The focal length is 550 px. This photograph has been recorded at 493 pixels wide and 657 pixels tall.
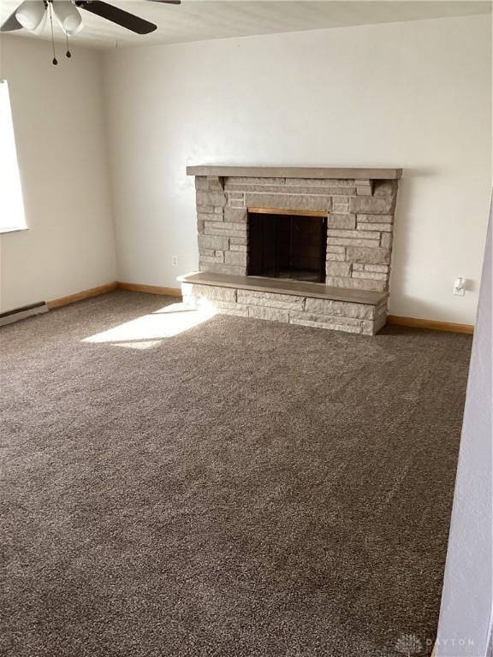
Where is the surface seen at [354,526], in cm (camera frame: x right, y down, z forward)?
(43, 79, 218)

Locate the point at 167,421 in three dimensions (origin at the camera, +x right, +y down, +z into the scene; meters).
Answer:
(-0.44, 0.51, 3.01)

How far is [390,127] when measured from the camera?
4230mm

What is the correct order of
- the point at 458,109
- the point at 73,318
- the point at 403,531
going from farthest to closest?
the point at 73,318, the point at 458,109, the point at 403,531

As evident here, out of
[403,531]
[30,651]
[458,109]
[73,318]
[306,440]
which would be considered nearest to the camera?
[30,651]

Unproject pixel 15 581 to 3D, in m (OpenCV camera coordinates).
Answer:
(-0.81, 0.88, 1.91)

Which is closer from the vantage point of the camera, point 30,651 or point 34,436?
point 30,651

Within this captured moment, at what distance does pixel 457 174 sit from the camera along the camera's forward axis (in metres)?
4.10

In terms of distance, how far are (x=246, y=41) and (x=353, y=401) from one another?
3.17 m

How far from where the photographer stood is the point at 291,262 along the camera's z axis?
519 cm

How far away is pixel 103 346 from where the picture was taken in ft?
13.7

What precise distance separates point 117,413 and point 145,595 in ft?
4.53

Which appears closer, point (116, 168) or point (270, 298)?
point (270, 298)

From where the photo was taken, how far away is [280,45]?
442 centimetres

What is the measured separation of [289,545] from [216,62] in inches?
162

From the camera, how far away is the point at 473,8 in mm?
3574

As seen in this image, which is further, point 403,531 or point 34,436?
point 34,436

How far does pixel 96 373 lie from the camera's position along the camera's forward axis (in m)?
3.67

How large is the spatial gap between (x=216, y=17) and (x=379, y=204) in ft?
5.94

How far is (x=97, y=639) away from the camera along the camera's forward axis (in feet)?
5.51

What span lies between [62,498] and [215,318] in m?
2.64

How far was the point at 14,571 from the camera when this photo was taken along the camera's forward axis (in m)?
1.95

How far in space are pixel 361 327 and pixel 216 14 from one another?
8.16 ft
